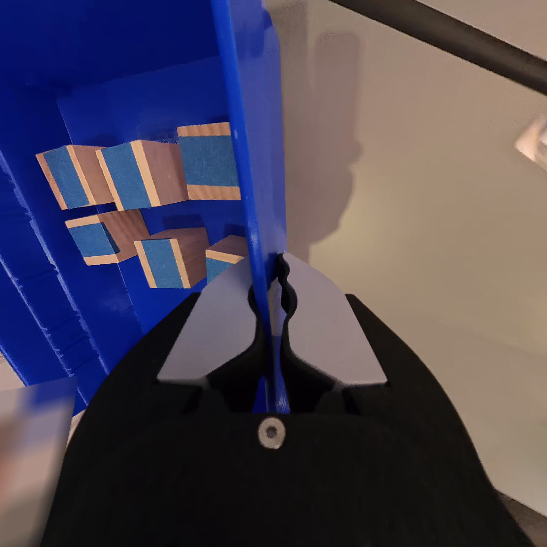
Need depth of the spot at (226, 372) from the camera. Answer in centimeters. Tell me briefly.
Looks like 6.5 cm.
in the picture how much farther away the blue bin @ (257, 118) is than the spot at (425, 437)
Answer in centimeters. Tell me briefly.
2.7 cm farther.
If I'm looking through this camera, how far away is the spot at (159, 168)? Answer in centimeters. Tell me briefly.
It's roughly 14.1 cm from the lens.
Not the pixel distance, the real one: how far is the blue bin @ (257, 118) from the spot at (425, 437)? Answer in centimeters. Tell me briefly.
Close to 10.2 cm.
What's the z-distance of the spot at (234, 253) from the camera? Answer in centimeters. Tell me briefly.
15.2 cm or so.
